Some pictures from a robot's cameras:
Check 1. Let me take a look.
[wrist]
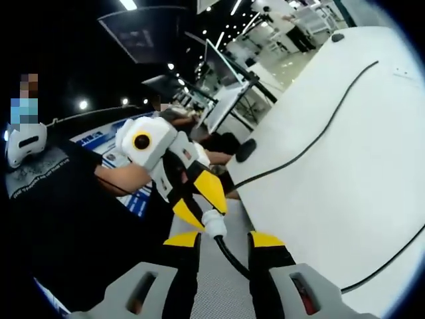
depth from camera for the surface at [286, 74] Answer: 2362 millimeters
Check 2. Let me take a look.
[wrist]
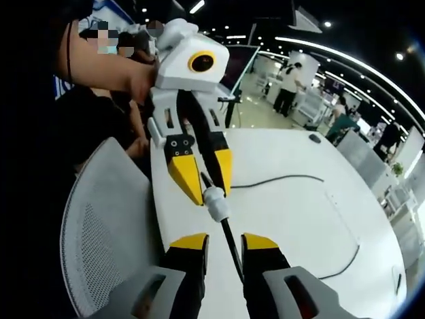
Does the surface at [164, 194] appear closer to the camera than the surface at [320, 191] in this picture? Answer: Yes
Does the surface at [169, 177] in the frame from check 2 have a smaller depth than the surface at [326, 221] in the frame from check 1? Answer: No
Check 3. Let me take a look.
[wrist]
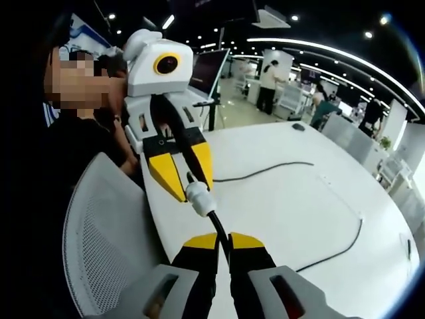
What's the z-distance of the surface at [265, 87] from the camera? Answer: 3164 millimeters
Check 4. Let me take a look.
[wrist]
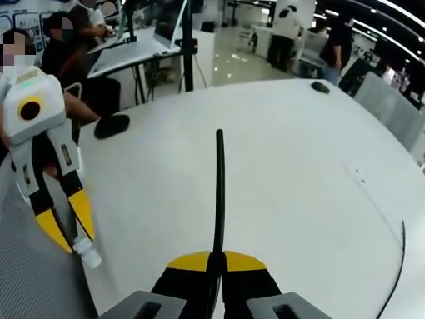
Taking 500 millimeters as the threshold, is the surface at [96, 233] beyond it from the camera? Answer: No
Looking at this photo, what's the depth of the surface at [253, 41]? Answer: 3520 millimeters
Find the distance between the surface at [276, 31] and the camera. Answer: 2609 millimeters
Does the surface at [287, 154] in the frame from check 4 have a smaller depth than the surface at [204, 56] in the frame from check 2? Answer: No
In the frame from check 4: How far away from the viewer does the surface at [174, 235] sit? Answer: 240 millimeters
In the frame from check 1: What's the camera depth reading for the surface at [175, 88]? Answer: 1216 millimeters
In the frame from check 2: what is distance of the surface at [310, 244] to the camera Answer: 275 millimeters
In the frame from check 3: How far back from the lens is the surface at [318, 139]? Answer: 779 millimeters
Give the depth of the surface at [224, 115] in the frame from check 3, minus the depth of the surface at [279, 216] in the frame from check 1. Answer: 2772 millimeters
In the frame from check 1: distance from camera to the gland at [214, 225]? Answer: 126 millimeters
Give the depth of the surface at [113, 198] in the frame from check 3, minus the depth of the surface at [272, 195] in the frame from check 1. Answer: -79 millimeters
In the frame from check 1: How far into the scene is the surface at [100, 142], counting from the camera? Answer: 1685 millimeters
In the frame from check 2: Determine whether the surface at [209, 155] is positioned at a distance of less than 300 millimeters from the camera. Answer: Yes
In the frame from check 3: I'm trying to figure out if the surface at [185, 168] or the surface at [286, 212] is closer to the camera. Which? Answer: The surface at [286, 212]
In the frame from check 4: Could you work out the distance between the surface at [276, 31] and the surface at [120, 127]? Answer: 3622 millimeters
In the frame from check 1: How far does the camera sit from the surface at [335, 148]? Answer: 211 millimeters
